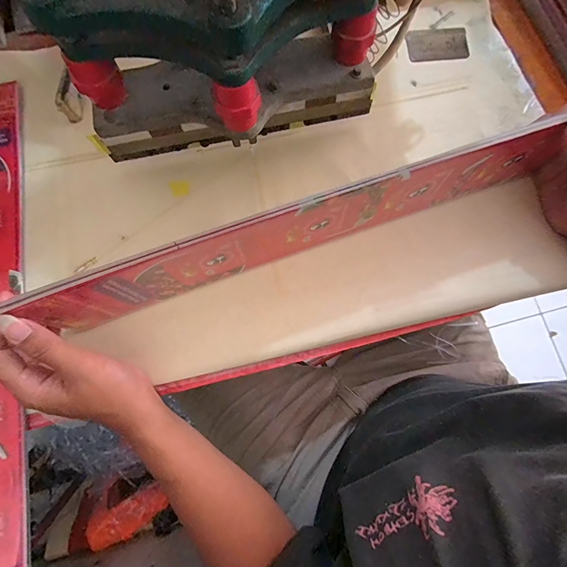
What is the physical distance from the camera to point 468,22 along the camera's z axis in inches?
17.08

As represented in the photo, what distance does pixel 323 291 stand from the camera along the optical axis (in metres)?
0.364

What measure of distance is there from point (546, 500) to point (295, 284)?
260 millimetres

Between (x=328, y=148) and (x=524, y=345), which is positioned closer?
(x=328, y=148)

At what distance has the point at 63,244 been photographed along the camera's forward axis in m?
0.372

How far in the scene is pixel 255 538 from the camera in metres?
0.318

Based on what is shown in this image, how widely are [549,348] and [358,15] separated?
1359 mm

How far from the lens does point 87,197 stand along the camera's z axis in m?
0.385

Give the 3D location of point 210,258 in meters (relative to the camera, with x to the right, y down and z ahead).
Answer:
(-0.070, -0.024, 0.306)

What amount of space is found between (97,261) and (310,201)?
261mm

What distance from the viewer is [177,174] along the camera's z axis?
399mm

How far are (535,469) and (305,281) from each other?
0.802 feet

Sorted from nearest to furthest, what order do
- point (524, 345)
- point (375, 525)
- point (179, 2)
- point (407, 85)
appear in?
point (179, 2)
point (375, 525)
point (407, 85)
point (524, 345)

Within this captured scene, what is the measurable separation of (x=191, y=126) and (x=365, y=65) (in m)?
0.172

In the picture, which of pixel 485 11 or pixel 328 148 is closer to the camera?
pixel 328 148

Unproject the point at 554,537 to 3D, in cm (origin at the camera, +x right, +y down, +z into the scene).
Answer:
(13.9, 13.1, 16.4)

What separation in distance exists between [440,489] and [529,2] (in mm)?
604

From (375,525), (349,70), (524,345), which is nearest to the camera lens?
(375,525)

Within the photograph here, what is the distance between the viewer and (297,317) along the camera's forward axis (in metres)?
0.360

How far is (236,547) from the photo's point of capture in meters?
0.304

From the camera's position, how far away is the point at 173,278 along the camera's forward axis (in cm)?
31.7

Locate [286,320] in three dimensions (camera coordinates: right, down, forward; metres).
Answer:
(0.004, 0.042, 0.361)

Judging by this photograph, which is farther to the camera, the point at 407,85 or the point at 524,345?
the point at 524,345
